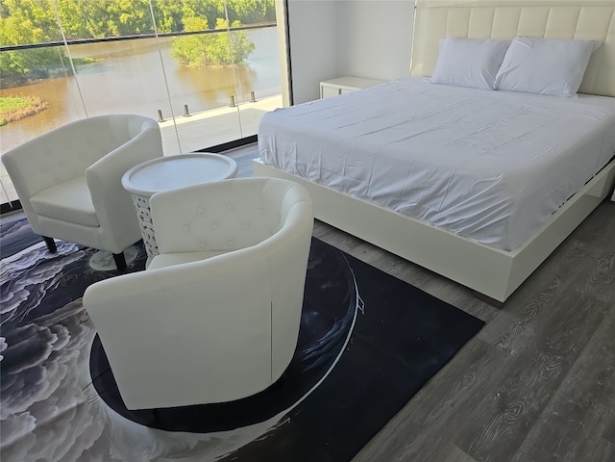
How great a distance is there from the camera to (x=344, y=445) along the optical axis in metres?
1.41

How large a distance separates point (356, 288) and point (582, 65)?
2.35m

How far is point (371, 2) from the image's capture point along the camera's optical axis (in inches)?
170

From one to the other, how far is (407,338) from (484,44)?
2.66 metres

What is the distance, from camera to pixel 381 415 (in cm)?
151

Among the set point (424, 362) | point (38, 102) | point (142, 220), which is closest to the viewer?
point (424, 362)

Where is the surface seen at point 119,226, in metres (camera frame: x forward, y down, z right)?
(2.24, -0.02, -1.01)

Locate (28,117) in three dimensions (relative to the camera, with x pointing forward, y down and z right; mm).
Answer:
(4105, -1119, -2767)

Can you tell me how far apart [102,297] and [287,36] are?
398cm

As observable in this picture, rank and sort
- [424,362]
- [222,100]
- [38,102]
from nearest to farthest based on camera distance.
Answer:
[424,362]
[38,102]
[222,100]

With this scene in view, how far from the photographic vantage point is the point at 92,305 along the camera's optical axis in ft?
3.69

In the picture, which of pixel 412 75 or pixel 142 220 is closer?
pixel 142 220

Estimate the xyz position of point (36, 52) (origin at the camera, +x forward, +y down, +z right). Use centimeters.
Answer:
(340, -147, -223)

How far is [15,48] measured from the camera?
3.17 m

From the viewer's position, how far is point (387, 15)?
4.22 metres

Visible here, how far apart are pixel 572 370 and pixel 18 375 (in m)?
2.28

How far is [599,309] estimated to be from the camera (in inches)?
77.0

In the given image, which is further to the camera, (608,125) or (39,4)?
(39,4)

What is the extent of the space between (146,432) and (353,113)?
87.1 inches

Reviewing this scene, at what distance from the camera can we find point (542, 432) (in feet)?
4.69

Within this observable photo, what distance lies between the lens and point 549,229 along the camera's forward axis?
210 cm

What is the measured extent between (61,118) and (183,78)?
5.09ft

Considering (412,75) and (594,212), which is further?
(412,75)
